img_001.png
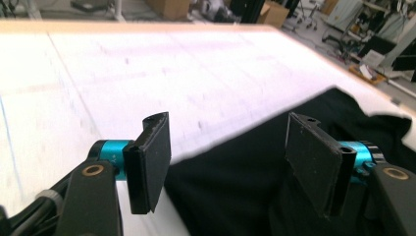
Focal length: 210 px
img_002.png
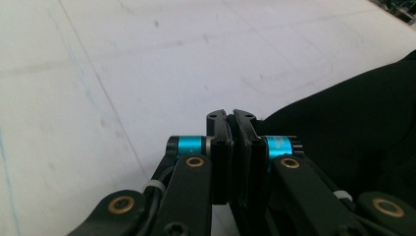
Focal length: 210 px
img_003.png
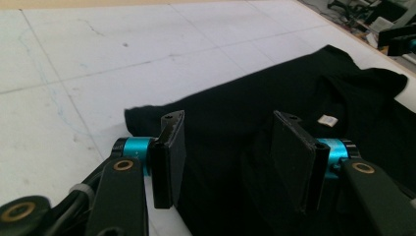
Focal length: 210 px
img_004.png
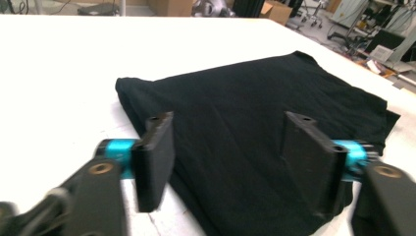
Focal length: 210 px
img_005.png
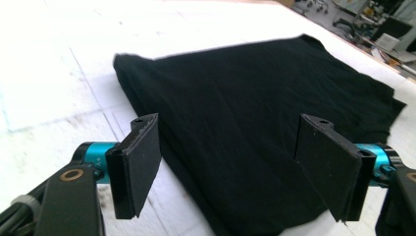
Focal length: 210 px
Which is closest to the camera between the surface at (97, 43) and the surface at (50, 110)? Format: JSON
{"result": "surface at (50, 110)"}
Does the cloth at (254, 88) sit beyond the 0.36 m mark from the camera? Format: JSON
{"result": false}
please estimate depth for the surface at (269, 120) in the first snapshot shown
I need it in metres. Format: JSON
{"result_m": 0.292}
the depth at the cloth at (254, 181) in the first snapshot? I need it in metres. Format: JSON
{"result_m": 0.213}
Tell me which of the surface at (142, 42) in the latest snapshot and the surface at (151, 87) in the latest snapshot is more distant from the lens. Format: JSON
{"result": "surface at (142, 42) in the latest snapshot"}
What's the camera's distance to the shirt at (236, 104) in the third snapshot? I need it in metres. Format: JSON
{"result_m": 0.227}
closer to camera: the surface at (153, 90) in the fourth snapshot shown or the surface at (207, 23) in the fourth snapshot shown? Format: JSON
{"result": "surface at (153, 90) in the fourth snapshot shown"}
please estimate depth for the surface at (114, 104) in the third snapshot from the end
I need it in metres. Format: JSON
{"result_m": 0.194}
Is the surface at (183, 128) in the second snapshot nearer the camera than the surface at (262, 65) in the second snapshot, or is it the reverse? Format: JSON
{"result": "surface at (183, 128) in the second snapshot"}
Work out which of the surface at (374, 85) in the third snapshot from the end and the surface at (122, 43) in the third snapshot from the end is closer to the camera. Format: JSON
{"result": "surface at (122, 43) in the third snapshot from the end"}
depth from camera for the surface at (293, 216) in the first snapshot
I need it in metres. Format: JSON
{"result_m": 0.195}
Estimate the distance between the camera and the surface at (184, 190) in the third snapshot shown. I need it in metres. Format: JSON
{"result_m": 0.155}
